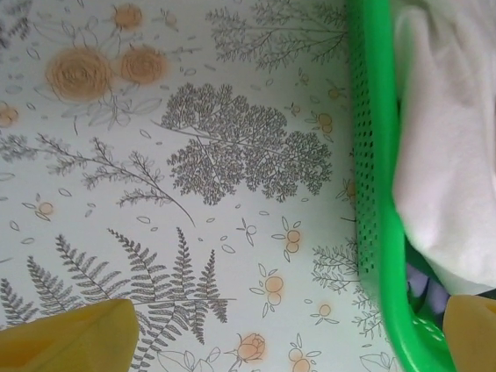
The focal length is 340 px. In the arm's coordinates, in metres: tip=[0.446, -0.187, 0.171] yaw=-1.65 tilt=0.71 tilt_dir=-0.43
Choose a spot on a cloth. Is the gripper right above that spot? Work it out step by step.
Cloth: at (449, 17)
Where the gripper would land: (227, 281)
Gap right in the image ≈ 0.097 m
Gap up in the image ≈ 0.135 m
Image right, in the arm's axes = (cos(yaw), sin(yaw)) = (cos(-1.65), sin(-1.65)) = (-0.079, -0.997)
Image up, in the arm's axes = (-sin(yaw), cos(yaw)) = (0.997, -0.079)
Move = gap right * image right + gap up * image up = 0.097 * (-0.079, -0.997) + 0.135 * (0.997, -0.079) = (0.127, -0.107) m
New position = tip + move = (0.446, -0.187) + (0.127, -0.107) = (0.573, -0.294) m
Distance to move = sqrt(0.127^2 + (-0.107)^2) = 0.166 m
Lined up (within 0.02 m)? 0.166 >= 0.02, so no
